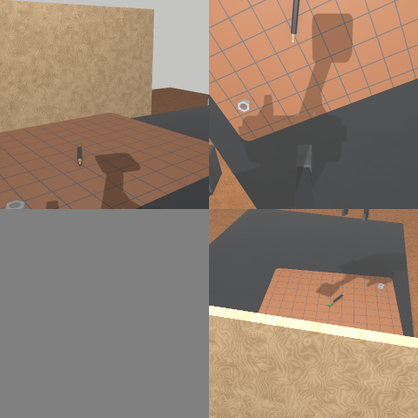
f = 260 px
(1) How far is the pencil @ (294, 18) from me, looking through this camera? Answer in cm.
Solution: In this image, the depth of the pencil @ (294, 18) is roughly 37.1 cm.
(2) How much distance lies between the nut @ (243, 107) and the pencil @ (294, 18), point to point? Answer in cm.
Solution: Taking depth into account, the nut @ (243, 107) and the pencil @ (294, 18) are 18.0 cm apart.
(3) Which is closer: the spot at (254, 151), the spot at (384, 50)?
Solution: Of the spot at (254, 151) and the spot at (384, 50), the camera is closer to the spot at (384, 50).
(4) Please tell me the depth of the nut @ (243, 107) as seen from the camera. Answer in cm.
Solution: The nut @ (243, 107) is at a depth of 45.0 cm.
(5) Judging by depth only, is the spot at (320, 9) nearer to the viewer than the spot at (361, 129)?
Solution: yes
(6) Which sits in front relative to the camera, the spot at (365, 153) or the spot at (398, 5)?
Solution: Between the spot at (398, 5) and the spot at (365, 153), the nearer to the camera turns out to be the spot at (398, 5).
